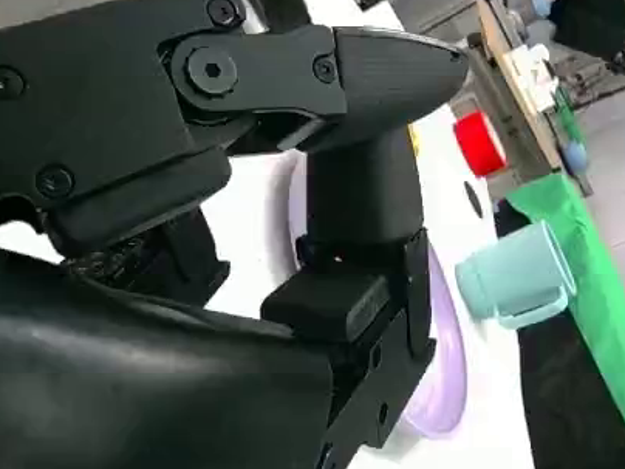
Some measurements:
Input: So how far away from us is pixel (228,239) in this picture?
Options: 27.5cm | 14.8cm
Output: 27.5cm
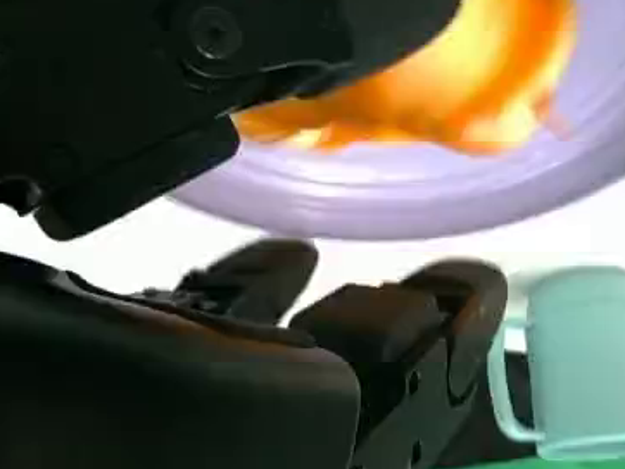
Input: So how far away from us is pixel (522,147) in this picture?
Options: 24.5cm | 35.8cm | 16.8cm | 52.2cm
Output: 24.5cm
